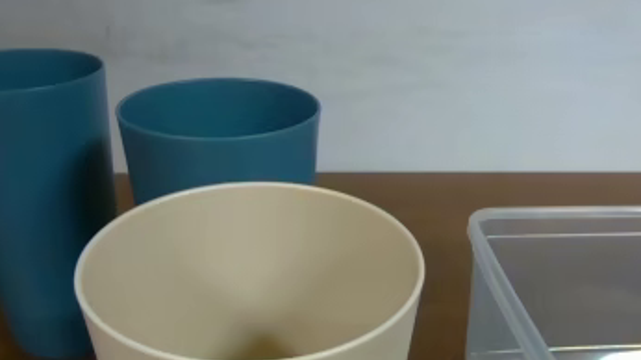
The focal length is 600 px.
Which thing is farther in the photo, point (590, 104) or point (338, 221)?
point (590, 104)

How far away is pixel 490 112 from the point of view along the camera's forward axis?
641 mm

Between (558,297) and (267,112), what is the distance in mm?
205

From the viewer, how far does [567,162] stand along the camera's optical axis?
0.669 metres

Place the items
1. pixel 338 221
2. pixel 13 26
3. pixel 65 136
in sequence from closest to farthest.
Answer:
pixel 338 221
pixel 65 136
pixel 13 26

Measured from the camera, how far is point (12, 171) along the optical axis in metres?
0.310

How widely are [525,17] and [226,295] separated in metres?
0.502

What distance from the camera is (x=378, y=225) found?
0.182 metres

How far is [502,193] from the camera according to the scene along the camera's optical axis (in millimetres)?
609

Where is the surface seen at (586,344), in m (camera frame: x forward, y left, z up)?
(0.369, -0.171, -0.105)

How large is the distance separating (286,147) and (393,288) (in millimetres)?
101

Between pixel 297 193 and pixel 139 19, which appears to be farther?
pixel 139 19

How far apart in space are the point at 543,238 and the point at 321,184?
1.024 feet

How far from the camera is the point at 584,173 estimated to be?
2.196ft

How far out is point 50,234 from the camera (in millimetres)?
332

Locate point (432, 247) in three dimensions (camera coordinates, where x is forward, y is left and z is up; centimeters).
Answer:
(50.5, -9.6, -5.8)

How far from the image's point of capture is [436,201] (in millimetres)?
590

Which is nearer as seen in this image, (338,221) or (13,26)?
(338,221)

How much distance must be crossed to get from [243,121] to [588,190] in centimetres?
44.5

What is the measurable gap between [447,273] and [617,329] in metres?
0.137

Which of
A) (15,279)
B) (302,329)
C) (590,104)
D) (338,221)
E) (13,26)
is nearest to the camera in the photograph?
(338,221)

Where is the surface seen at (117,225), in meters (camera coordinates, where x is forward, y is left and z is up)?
(0.172, 0.057, -0.013)

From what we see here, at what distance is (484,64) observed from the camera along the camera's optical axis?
2.034 ft
